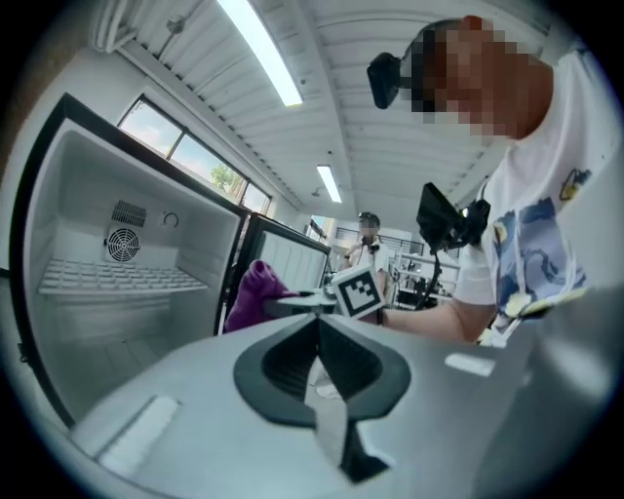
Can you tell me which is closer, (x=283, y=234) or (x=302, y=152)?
(x=283, y=234)

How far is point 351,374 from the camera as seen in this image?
0.070 meters

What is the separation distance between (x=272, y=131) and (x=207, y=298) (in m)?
2.543

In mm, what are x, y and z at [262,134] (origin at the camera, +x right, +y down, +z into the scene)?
(-856, -1862, 1978)

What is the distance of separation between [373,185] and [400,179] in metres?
0.558

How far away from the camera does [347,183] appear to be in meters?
2.824

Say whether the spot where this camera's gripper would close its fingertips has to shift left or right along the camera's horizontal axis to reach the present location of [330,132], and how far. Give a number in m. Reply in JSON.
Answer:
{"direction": "right", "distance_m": 0.203}

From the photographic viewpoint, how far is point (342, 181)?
2.935 m

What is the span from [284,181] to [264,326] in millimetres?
3992

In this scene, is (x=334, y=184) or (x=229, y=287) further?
(x=334, y=184)

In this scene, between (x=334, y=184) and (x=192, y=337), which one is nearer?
(x=192, y=337)

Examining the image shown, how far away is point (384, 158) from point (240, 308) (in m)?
2.564

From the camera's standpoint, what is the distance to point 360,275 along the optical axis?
0.649 ft

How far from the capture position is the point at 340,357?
0.260 feet

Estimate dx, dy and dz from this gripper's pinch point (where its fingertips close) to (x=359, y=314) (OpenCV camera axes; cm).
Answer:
(5.4, 4.1, 7.9)

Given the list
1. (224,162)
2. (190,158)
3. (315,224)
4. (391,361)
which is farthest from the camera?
(315,224)

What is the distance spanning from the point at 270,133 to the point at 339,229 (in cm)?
311.2

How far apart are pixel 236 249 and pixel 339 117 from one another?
186.8 cm

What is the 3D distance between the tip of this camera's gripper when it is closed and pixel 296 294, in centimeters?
14.3

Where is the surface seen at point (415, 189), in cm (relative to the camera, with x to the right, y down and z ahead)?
(193.8, -110.8, 238.3)

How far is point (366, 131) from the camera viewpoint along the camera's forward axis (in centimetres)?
154.7

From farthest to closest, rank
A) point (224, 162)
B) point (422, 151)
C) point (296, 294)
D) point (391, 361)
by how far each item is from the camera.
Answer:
1. point (224, 162)
2. point (422, 151)
3. point (296, 294)
4. point (391, 361)

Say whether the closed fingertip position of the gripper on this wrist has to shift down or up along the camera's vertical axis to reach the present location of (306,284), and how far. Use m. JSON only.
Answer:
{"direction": "down", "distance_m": 0.087}

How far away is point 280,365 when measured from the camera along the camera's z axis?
0.067 m

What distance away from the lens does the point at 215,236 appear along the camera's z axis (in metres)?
0.321

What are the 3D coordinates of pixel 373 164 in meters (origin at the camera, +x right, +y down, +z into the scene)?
(0.972, -1.370, 2.130)

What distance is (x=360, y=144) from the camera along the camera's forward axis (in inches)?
71.19
